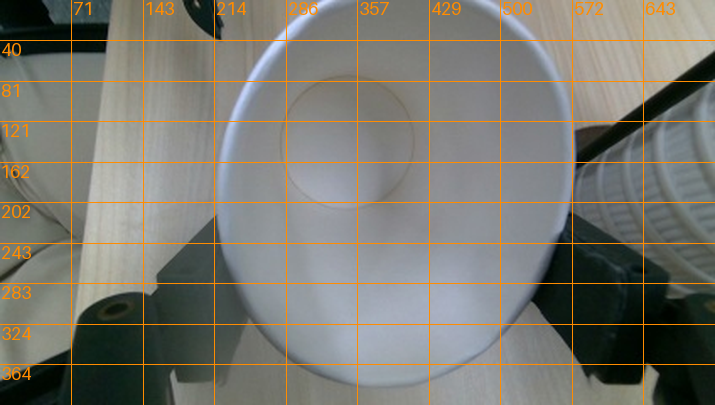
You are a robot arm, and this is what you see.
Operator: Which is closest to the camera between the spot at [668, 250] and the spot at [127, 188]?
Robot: the spot at [668, 250]
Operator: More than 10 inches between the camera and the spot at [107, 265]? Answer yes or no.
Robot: no
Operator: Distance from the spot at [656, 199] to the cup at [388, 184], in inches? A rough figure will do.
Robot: 4 inches
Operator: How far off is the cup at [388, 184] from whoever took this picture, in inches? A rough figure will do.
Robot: 6 inches
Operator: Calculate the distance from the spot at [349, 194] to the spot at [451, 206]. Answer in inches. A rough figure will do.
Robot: 2 inches
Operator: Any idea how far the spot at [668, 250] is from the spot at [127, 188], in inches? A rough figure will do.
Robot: 9 inches
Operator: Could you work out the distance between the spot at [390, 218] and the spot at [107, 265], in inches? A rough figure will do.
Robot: 6 inches
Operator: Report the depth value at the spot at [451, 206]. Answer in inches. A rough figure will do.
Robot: 4 inches
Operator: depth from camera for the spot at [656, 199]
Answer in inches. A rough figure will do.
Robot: 5 inches
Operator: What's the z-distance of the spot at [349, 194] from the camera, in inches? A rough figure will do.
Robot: 6 inches
